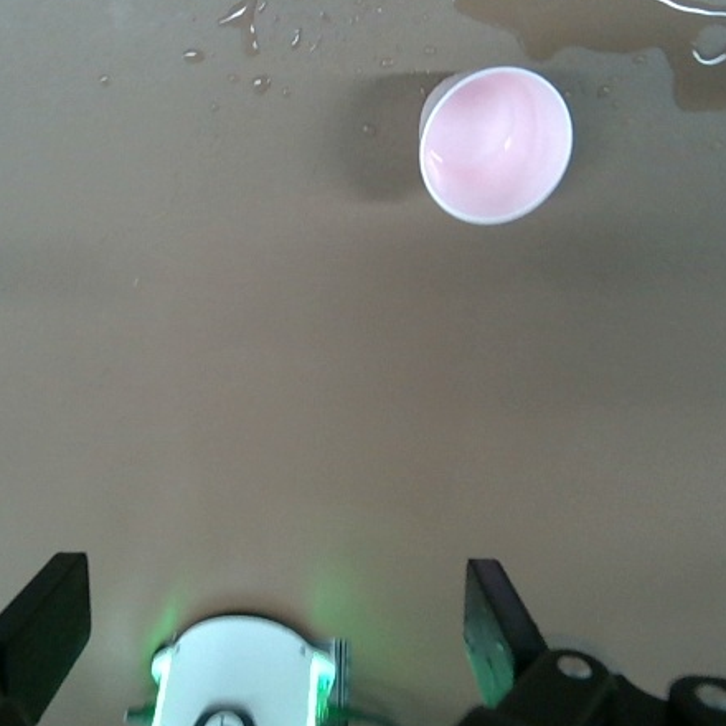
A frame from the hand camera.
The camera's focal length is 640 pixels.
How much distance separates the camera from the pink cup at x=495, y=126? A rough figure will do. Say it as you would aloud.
Three hundred eighty-four millimetres

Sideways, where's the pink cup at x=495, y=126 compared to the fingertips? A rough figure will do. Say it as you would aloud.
One hundred seventeen millimetres to the right

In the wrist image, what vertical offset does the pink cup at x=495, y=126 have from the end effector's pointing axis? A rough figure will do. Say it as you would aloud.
One hundred seventy-eight millimetres up

